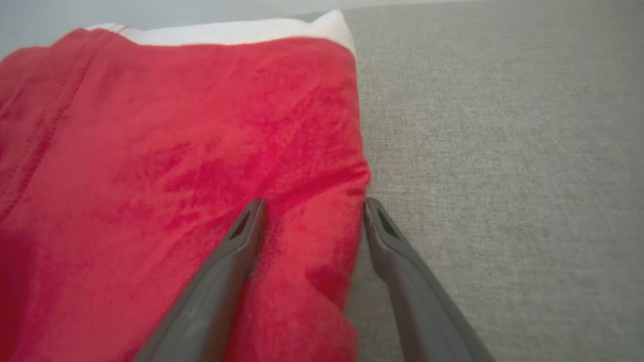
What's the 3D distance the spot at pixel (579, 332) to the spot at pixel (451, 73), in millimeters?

approx 146 millimeters

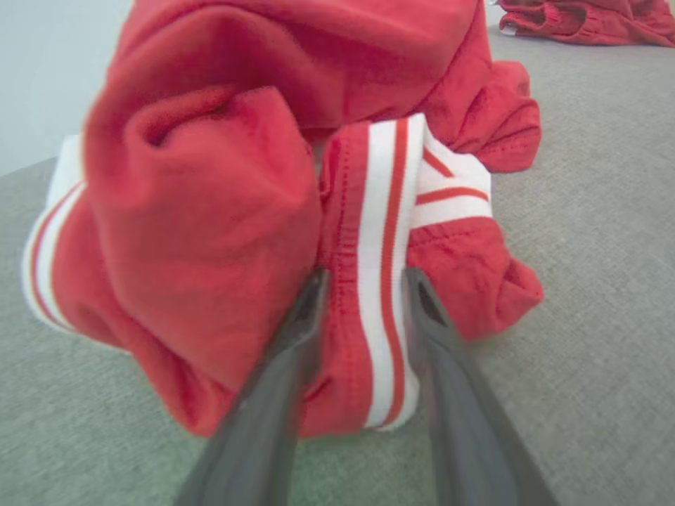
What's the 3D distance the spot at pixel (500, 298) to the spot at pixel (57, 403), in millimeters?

approx 147 millimeters

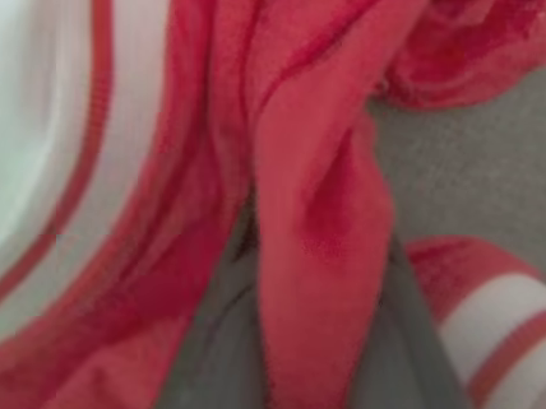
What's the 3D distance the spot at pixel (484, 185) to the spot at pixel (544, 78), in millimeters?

approx 33 millimeters

